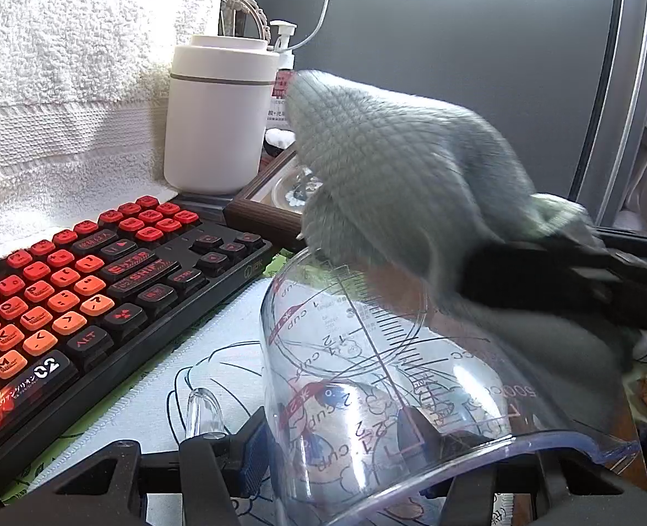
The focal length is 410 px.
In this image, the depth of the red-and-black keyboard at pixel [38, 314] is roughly 16.4 centimetres.
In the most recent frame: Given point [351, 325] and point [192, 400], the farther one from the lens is point [192, 400].
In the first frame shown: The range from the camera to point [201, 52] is 28.4 centimetres.
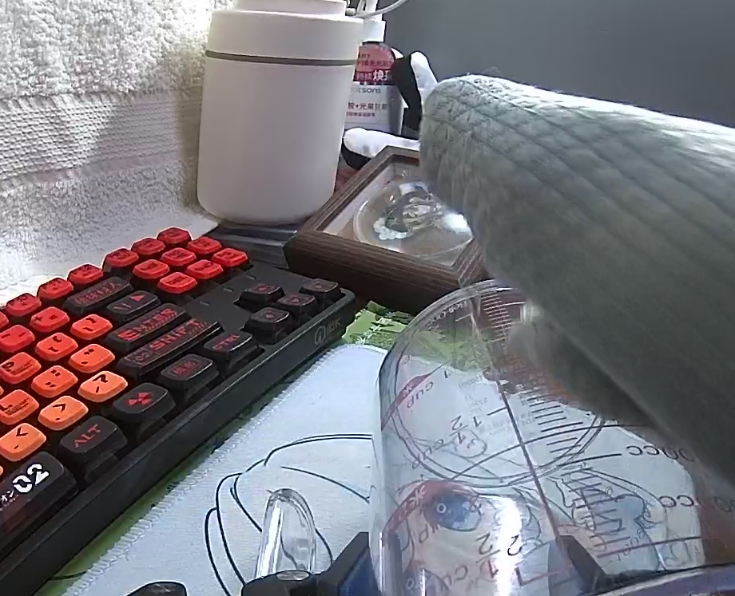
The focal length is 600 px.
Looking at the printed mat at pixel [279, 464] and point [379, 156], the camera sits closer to the printed mat at pixel [279, 464].
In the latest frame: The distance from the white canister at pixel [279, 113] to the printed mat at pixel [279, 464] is 21.0 centimetres.
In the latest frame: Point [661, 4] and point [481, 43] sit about 16.0 centimetres from each other.
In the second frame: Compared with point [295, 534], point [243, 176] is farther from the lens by 17.8 centimetres.
